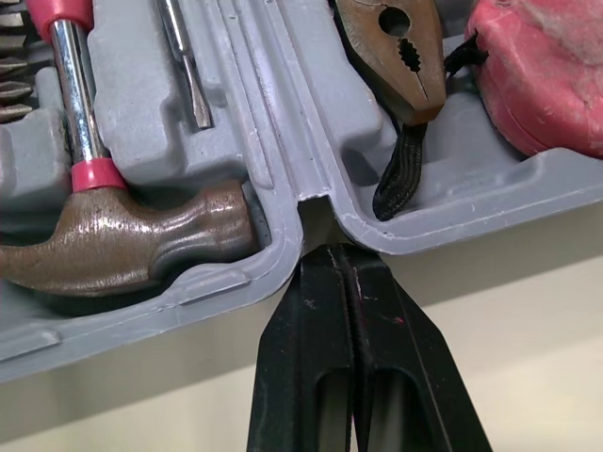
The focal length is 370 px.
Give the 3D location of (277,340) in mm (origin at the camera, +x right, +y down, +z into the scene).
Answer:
(-4, 19, 62)

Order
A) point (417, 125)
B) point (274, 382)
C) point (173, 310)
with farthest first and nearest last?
point (417, 125)
point (173, 310)
point (274, 382)

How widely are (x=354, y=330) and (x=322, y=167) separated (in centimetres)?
3.9

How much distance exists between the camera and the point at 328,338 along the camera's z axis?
0.200ft

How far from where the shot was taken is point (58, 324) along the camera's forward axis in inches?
3.25

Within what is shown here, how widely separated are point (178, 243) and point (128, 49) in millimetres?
58

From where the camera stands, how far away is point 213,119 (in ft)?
0.323

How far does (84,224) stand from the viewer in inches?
3.58

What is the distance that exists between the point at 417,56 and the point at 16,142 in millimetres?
112

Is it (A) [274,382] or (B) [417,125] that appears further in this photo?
(B) [417,125]

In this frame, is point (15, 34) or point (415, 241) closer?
point (415, 241)

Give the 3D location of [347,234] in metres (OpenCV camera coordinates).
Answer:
(0.010, 0.001, 0.082)

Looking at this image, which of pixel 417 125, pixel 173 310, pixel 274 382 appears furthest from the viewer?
pixel 417 125

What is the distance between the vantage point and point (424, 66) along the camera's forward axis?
0.096m

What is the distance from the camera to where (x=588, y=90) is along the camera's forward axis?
3.32 inches

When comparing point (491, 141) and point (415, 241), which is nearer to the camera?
point (415, 241)

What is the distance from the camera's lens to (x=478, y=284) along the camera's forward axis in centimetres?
10.9

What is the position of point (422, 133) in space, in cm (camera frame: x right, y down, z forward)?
(3.2, -2.6, 10.0)

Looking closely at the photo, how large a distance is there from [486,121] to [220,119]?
0.259 feet

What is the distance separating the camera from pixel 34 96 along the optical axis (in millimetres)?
113

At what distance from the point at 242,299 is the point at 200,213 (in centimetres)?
2.4

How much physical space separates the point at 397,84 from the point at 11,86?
11.5cm

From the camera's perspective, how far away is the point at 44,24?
10.5 cm
